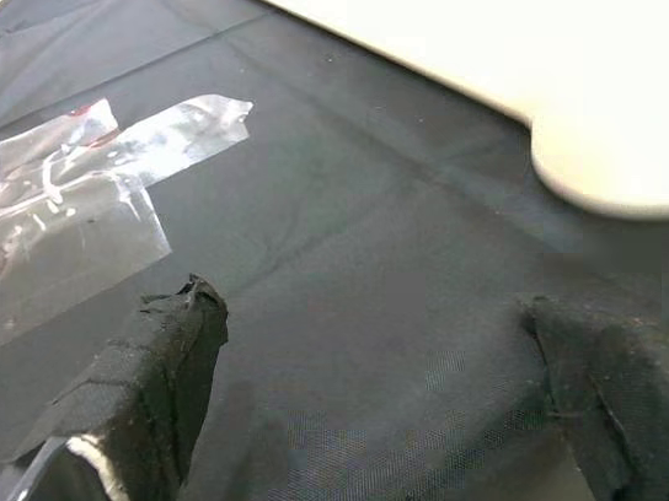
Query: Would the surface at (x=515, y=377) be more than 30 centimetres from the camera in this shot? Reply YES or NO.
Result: NO
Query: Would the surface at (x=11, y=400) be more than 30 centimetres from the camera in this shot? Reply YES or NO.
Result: NO
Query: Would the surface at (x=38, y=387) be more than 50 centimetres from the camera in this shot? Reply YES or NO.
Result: NO
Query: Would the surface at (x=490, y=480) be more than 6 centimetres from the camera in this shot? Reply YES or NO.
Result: YES
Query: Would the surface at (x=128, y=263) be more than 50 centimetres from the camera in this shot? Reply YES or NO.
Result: NO
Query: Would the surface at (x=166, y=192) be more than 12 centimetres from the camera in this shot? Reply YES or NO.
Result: YES
